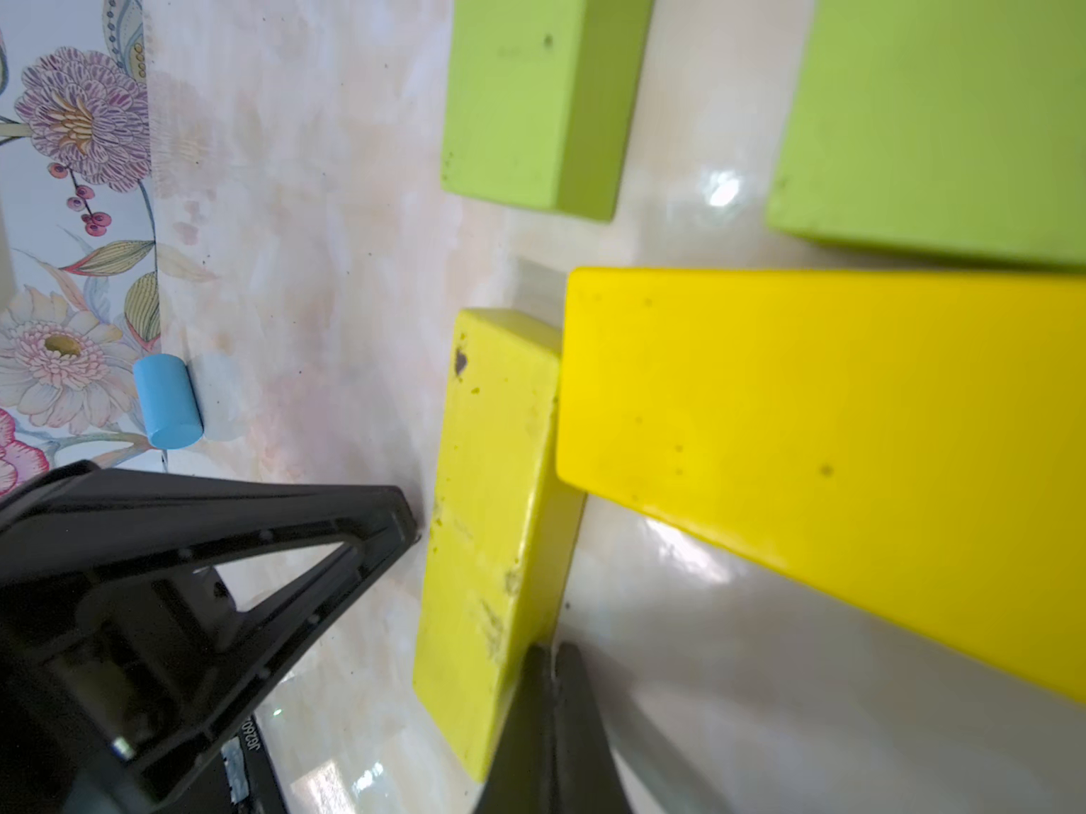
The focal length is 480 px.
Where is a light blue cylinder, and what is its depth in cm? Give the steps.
Pixel: (172, 417)
Edge pixels: (155, 354), (179, 448)
Apparent size = sqrt((179 - 155)^2 + (448 - 354)^2) = 97 px
Actual size ≈ 6.4 cm
Distance = focal length * actual size / apparent size = 480 * 6.4 / 97 = 31.7 cm
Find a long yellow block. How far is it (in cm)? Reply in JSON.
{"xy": [507, 514], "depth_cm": 8.0}
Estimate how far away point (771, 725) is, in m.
0.069
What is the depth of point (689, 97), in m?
0.067
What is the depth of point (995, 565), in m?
0.039
